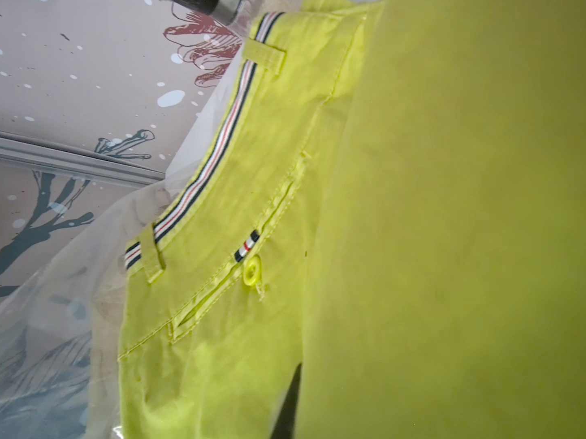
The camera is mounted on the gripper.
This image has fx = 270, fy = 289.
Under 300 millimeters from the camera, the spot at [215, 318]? yes
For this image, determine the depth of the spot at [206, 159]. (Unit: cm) 22.6 centimeters
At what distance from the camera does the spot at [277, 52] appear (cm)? 17.7 centimeters
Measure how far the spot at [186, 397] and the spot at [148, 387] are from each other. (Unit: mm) 27 millimeters
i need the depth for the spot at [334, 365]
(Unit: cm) 8.7 centimeters
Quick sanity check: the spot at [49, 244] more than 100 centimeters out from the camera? no
